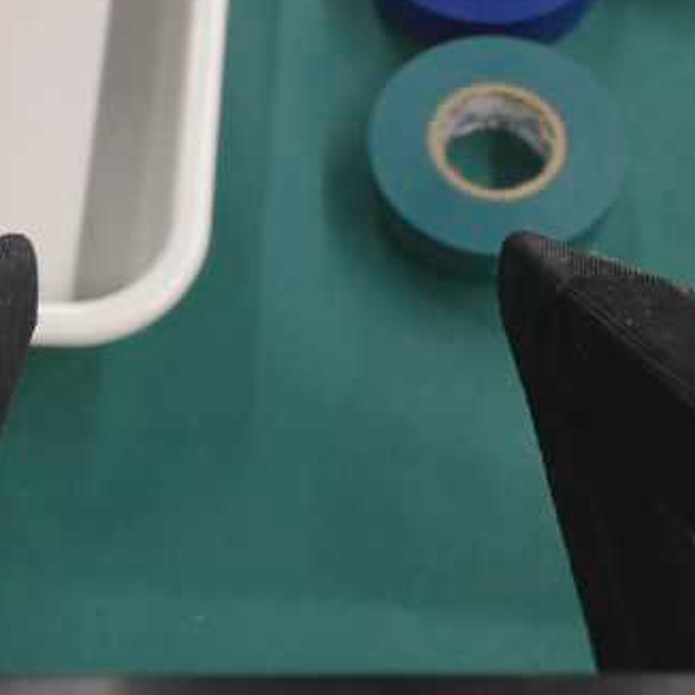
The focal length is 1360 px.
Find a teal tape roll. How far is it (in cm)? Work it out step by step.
Location: (467, 86)
Edges: (383, 200), (606, 94)
Size in the image = sqrt((606 - 383)^2 + (200 - 94)^2) = 247 px
Physical size: about 7.1 cm
Distance = focal length * physical size / size in the image = 1360 * 7.1 / 247 = 39.1 cm
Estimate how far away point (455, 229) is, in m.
0.361
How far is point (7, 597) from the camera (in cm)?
34.1
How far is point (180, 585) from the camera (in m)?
0.340
